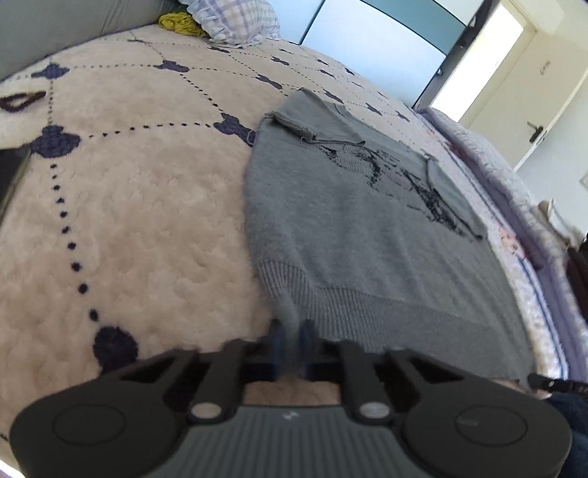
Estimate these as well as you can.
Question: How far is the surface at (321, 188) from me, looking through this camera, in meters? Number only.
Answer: 0.276

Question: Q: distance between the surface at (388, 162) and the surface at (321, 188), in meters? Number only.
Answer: 0.206

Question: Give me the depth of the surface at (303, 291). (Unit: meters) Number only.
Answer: 0.168

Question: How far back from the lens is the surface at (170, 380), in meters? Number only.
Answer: 0.066

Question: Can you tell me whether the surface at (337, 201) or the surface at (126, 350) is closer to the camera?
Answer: surface at (126, 350)

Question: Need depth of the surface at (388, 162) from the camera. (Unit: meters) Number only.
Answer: 0.425

